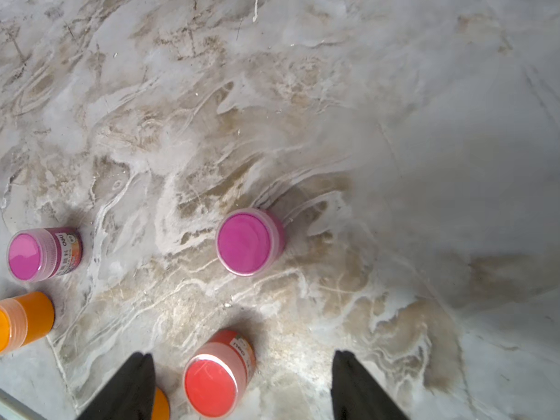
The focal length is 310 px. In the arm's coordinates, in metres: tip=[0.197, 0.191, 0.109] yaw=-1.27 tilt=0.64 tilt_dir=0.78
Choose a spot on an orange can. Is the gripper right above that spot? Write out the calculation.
Orange can: at (15, 320)
Going straight down, the gripper lands at: (295, 297)
Offset right in the image: about -0.186 m
Offset up in the image: about -0.022 m
Image right, in the arm's axes = (cos(yaw), sin(yaw)) = (cos(-1.27), sin(-1.27)) = (0.296, -0.955)
Image up, in the arm's axes = (-sin(yaw), cos(yaw)) = (0.955, 0.296)
Move = offset right * image right + offset up * image up = -0.186 * (0.296, -0.955) + (-0.022) * (0.955, 0.296) = (-0.076, 0.171) m
Goal = tip + move = (0.197, 0.191) + (-0.076, 0.171) = (0.121, 0.362) m
Length of the move = sqrt((-0.076)^2 + 0.171^2) = 0.187 m
Lined up (within 0.02 m)? 0.187 >= 0.02, so no
